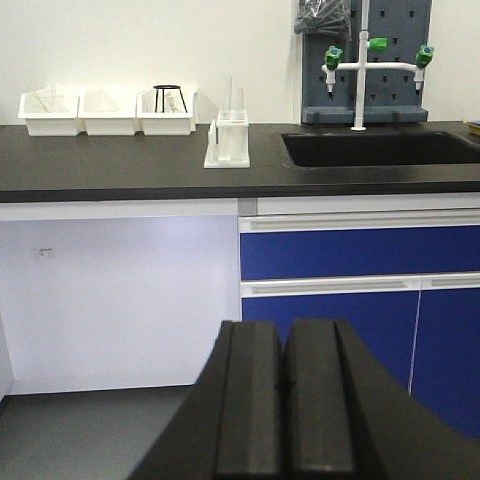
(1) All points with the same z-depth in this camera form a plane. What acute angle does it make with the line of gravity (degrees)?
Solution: Approx. 23°
